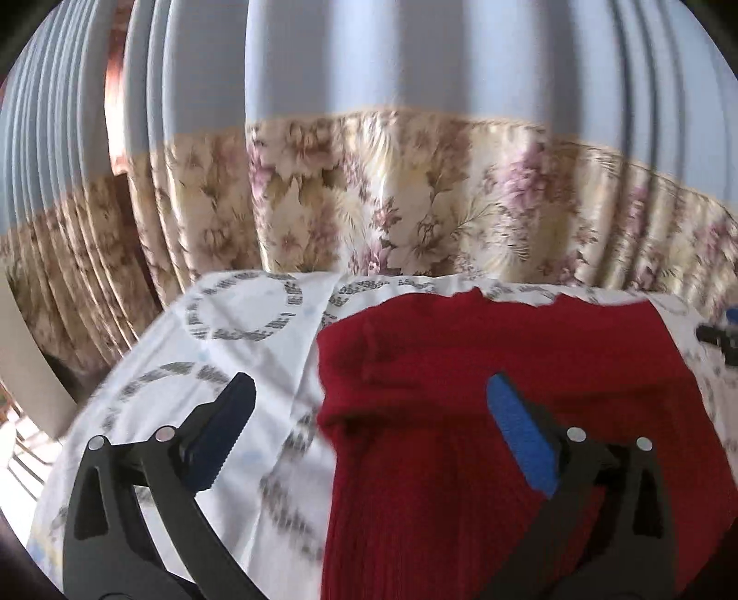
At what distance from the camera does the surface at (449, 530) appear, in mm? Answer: 118 millimeters.
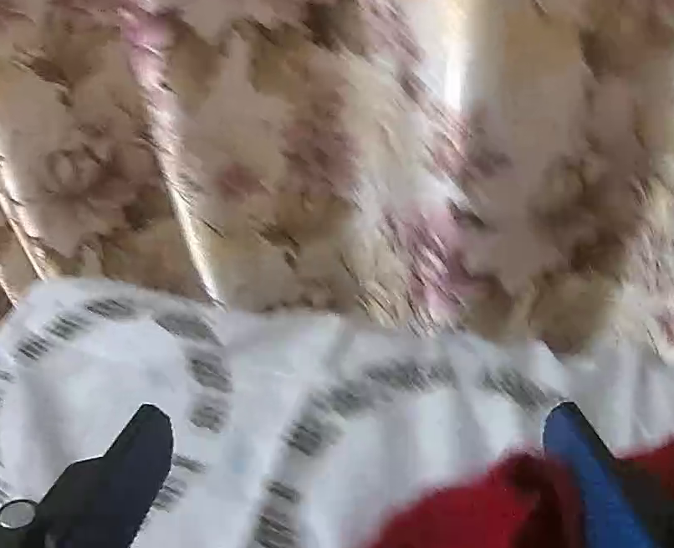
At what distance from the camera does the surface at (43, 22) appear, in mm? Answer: 379 millimeters.
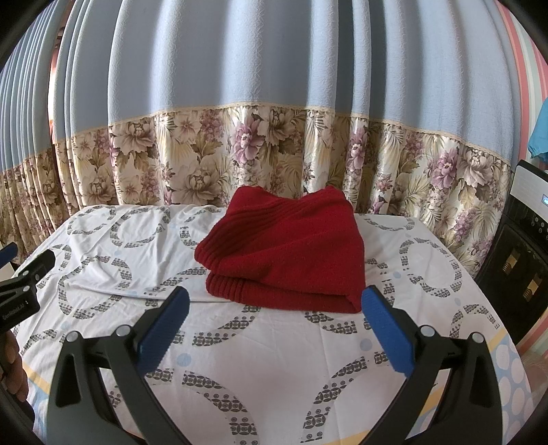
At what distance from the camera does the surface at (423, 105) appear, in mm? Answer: 449 millimeters.
